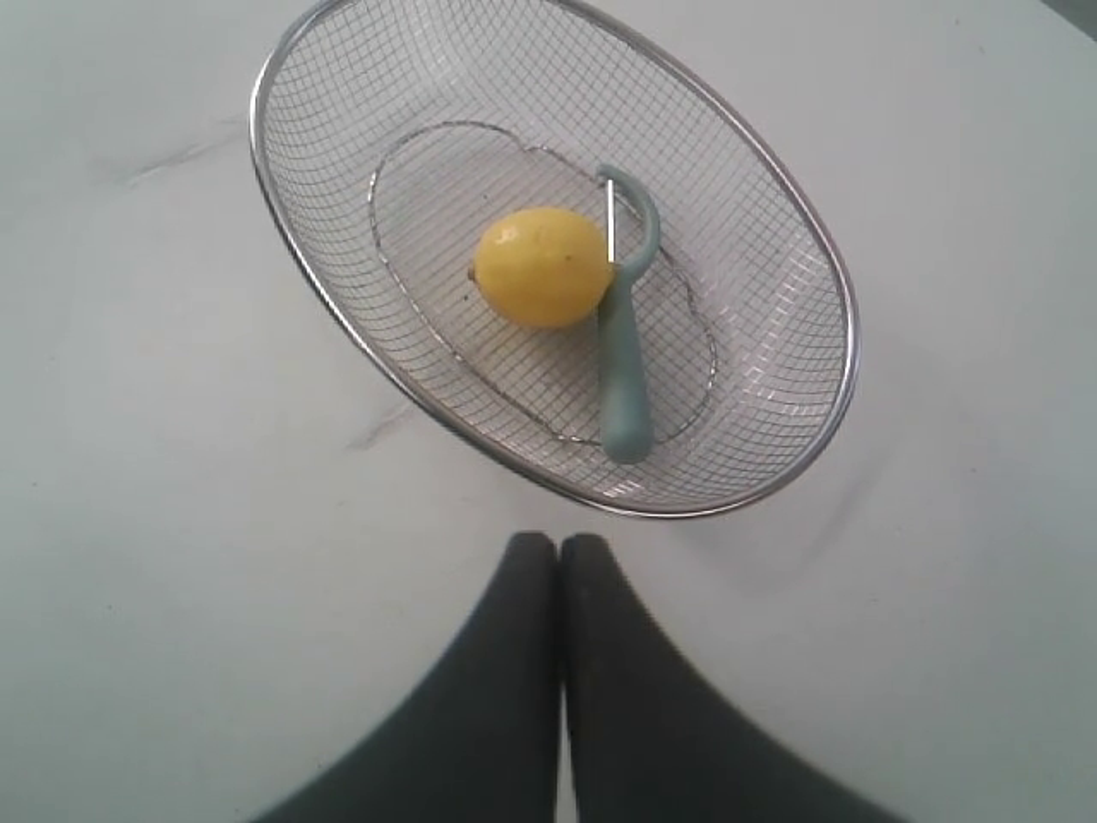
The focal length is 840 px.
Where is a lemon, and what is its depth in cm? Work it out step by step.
Position in the image: (542, 270)
Endpoints: (472, 267), (612, 267)
Apparent size = 612 − 472 = 140 px
True size ≈ 6.5 cm
Depth = focal length × true size ÷ apparent size = 840 × 6.5 ÷ 140 = 39.0 cm
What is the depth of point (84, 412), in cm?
37.9
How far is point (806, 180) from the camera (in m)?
0.488
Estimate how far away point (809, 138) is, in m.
0.502
